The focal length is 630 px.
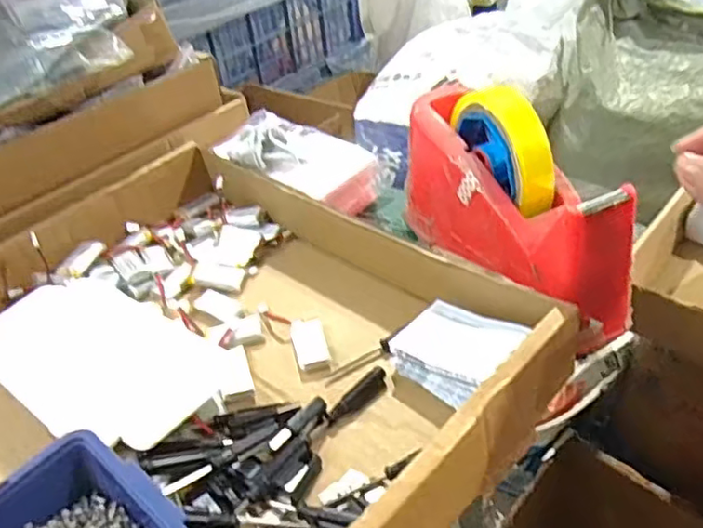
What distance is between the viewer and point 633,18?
3.875 feet

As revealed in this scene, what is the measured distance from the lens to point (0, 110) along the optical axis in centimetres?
45.9

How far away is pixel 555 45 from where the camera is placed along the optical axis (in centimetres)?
118.6

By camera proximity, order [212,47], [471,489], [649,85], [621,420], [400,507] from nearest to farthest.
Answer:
[400,507] → [471,489] → [621,420] → [649,85] → [212,47]

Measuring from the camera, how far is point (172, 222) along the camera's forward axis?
55.5 cm

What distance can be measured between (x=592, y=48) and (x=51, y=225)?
3.437 feet

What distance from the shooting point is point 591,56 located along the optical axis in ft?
3.887

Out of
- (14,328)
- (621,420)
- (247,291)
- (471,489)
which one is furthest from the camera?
(621,420)

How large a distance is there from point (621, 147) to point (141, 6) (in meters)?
0.894

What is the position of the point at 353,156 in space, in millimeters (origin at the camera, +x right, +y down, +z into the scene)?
(2, -91, 537)

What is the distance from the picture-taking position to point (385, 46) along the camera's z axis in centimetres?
183.5

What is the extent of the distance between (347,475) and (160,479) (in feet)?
0.342

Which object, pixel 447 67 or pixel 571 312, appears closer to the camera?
pixel 571 312

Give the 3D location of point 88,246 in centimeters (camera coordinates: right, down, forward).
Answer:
(-21.0, -1.4, 50.4)

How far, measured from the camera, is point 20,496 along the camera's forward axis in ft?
0.982

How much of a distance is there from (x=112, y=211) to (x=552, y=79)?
94.2 centimetres

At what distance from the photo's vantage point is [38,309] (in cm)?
43.7

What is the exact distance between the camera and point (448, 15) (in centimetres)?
157.6

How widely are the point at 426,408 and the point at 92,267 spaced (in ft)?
0.944

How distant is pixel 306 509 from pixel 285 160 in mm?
300

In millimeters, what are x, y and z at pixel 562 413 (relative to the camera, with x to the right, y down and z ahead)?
(260, 184, 779)

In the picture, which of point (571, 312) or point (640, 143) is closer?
point (571, 312)

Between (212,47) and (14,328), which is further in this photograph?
(212,47)
